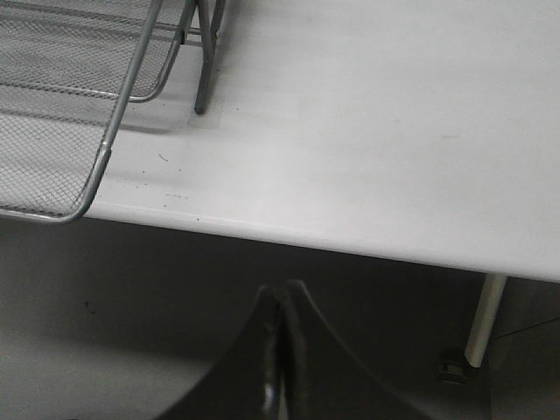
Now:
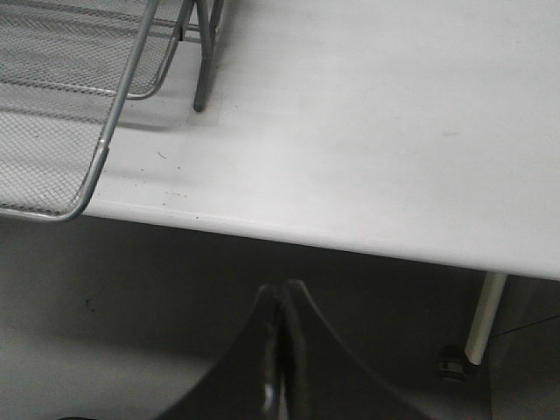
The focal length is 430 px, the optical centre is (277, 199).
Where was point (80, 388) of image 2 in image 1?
[80, 391]
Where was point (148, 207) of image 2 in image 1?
[149, 209]
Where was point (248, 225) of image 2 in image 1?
[249, 227]
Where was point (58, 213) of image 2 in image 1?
[60, 215]
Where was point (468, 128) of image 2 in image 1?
[467, 131]
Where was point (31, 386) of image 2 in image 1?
[30, 388]
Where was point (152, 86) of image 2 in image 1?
[154, 89]
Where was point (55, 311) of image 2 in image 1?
[55, 313]
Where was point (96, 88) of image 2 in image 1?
[98, 91]
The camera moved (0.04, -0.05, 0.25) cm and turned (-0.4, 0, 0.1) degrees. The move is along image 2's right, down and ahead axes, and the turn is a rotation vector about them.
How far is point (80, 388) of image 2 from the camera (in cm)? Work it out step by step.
Match in image 1: (80, 391)
Lens distortion: small
Without the rotation = (80, 391) rotated by (0.4, 0, -0.1) degrees = (81, 388)
Disparity in x = 81 - 80 = 1 px, too small to triangulate
Depth by eye ≈ 95.9 cm
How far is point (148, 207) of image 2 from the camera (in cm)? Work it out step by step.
Match in image 1: (149, 209)
Lens distortion: small
Without the rotation = (149, 209) rotated by (0.4, 0, -0.1) degrees = (149, 206)
Disparity in x = 149 - 148 = 1 px, too small to triangulate
Depth by eye ≈ 37.7 cm
